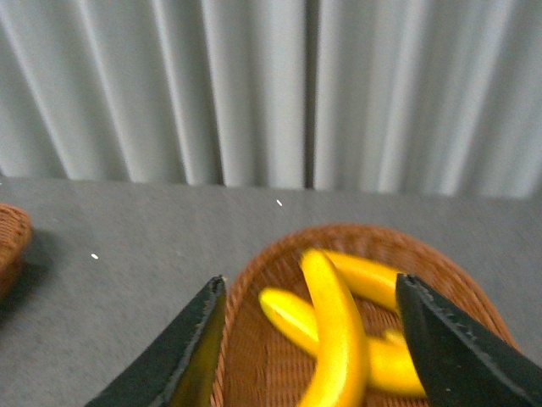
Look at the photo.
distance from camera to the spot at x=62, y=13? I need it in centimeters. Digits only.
54.0
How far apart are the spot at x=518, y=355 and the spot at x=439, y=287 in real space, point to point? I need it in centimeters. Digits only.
32.4
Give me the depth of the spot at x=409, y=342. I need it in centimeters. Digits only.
9.3
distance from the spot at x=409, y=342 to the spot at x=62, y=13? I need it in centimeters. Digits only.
68.2
